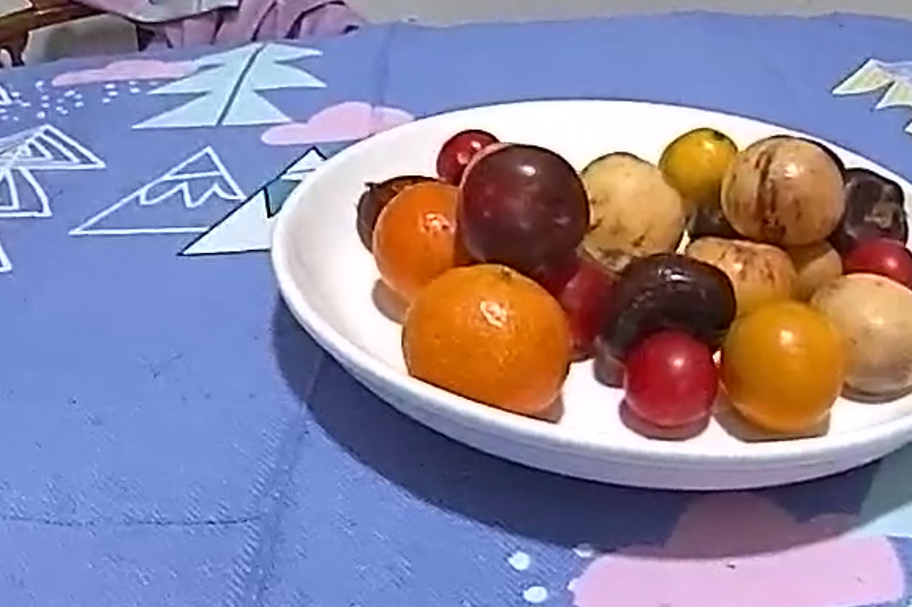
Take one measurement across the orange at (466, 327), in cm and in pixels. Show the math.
Actual size ≈ 4.6 cm
Opposite edges: (410, 308), (570, 363)
Size in pixels = √((570 − 410)² + (363 − 308)²) = 169 px
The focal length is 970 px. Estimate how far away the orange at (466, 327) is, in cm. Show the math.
Depth = focal length × actual size ÷ size in pixels = 970 × 4.6 ÷ 169 = 26.4 cm
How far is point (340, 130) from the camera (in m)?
0.49
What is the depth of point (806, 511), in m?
0.26
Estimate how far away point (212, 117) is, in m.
0.52
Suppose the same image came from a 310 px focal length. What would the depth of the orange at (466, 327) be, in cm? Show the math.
Depth = focal length × actual size ÷ size in pixels = 310 × 4.6 ÷ 169 = 8.4 cm
